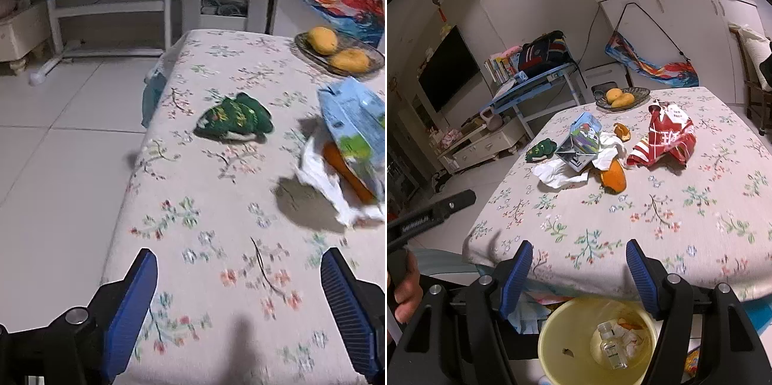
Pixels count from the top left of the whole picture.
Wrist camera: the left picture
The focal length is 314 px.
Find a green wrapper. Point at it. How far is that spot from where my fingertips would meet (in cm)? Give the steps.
Where the fingertips would meet: at (236, 256), depth ≈ 13.1 cm
Green wrapper: at (234, 116), depth ≈ 28.7 cm
Ahead = object depth - fingertip depth = 28.7 - 13.1 = 15.6 cm
Right of the fingertips ≈ -0.2 cm
Down from the fingertips ≈ -8.8 cm
Total distance = sqrt(ahead^2 + right^2 + down^2) = sqrt(15.6^2 + (-0.2)^2 + (-8.8)^2) = 17.9 cm
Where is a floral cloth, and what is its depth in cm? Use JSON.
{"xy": [239, 230], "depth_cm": 22.5}
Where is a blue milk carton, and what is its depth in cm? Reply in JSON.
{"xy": [366, 134], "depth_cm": 24.7}
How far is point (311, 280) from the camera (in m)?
0.199
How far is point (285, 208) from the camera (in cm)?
24.4
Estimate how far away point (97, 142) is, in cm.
93.2
